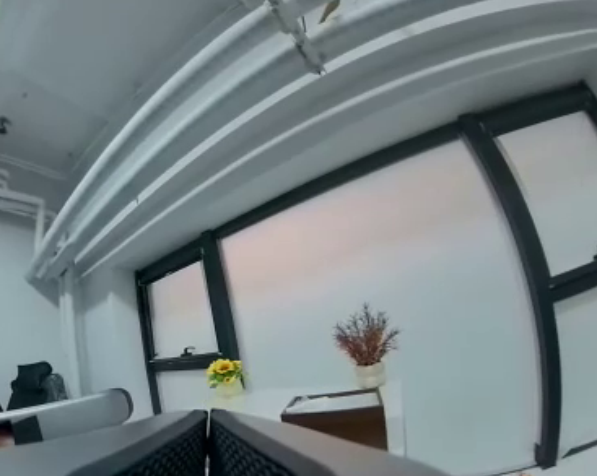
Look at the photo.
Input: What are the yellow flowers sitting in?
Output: They are in a small, light-coloured pot.
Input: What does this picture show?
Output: A tilted, low-angle view of a white room with dark-framed frosted windows, white pipes near the ceiling, two potted plants or flower arrangements, and dark gripper parts at the bottom edge.
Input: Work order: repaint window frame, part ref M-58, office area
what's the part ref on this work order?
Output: M-58
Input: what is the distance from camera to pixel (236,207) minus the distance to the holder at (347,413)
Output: 1.14 m.
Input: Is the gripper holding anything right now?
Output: No, nothing is visibly held in the gripper.
